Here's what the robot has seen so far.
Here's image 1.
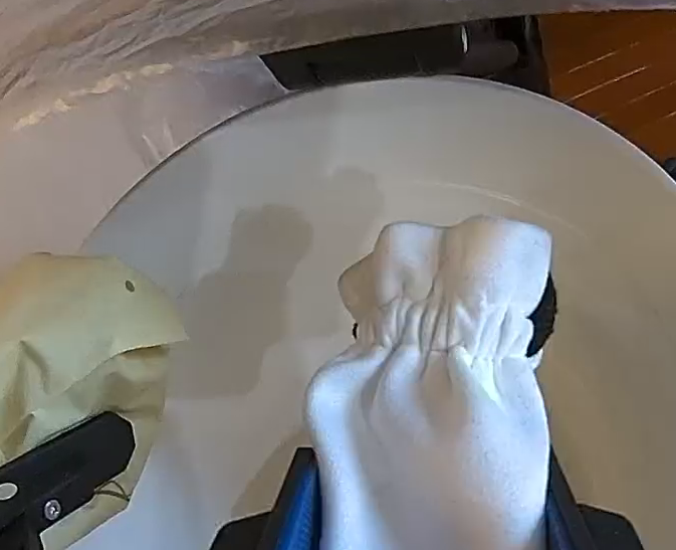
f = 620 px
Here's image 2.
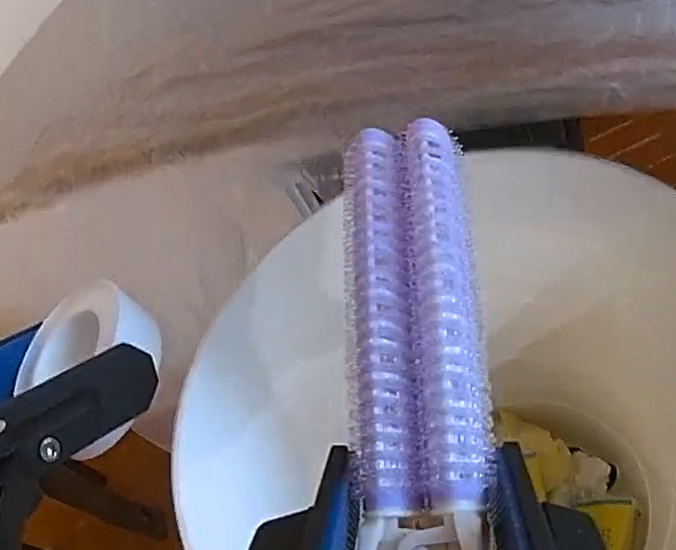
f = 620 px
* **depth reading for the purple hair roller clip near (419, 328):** 0.113 m
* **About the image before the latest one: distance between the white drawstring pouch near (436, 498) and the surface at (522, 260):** 0.045 m
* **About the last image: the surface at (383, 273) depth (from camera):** 0.119 m
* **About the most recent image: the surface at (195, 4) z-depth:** 0.344 m
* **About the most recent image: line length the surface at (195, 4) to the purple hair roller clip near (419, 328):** 0.306 m
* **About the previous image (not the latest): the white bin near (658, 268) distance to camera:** 0.143 m
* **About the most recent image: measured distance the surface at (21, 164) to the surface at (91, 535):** 1.161 m
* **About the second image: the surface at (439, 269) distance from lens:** 0.116 m
